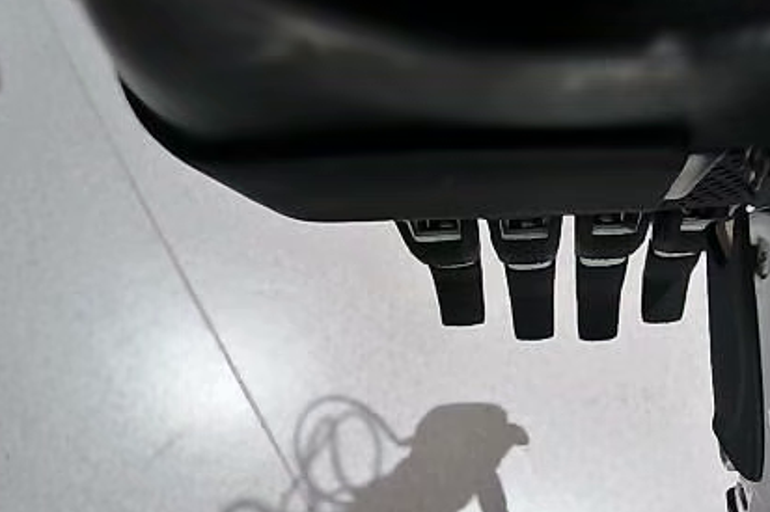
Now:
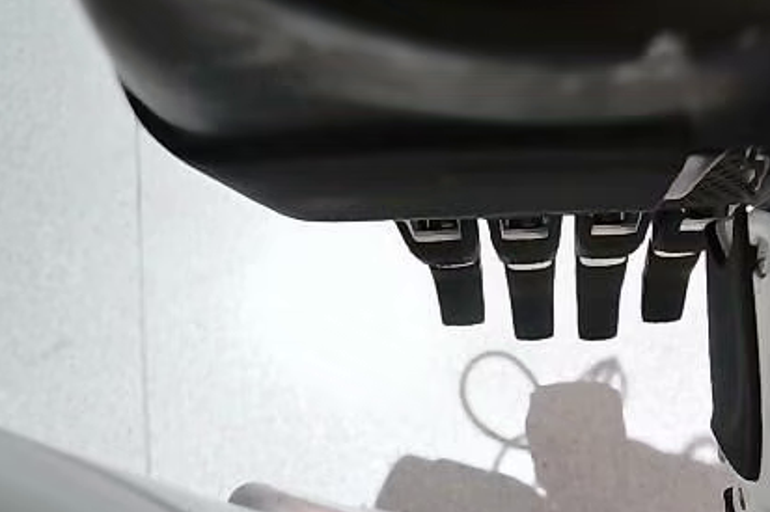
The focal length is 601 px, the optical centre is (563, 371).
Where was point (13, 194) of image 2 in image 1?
[46, 297]
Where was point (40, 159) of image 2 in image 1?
[60, 254]
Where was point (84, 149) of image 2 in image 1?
[108, 233]
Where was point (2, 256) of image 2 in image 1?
[63, 362]
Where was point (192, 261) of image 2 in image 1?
[278, 313]
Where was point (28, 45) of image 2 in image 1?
out of view
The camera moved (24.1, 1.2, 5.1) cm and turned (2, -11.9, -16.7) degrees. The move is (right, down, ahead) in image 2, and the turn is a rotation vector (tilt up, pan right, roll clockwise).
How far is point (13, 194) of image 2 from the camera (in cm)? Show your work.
In image 1: (46, 297)
Lens distortion: small
Corrected for the turn = (46, 297) rotated by (-2, 11.9, 16.7) degrees = (266, 217)
Disparity in x = 266 - 13 = 253 px
Pixels from centre = 266 - 563 = -297 px
Depth = (focal length × move right - pixels from centre × move ahead) / disparity = (601 × 24.1 - (-297) × 5.1) / 253 = (14484.1 - (-1514.7)) / 253 = 15998.8 / 253 = 63.2 cm
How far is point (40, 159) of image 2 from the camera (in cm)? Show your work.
In image 1: (60, 254)
Lens distortion: small
Corrected for the turn = (60, 254) rotated by (-2, 11.9, 16.7) degrees = (287, 184)
Disparity in x = 287 - 40 = 247 px
Pixels from centre = 287 - 563 = -276 px
Depth = (focal length × move right - pixels from centre × move ahead) / disparity = (601 × 24.1 - (-276) × 5.1) / 247 = (14484.1 - (-1407.6)) / 247 = 15891.7 / 247 = 64.3 cm
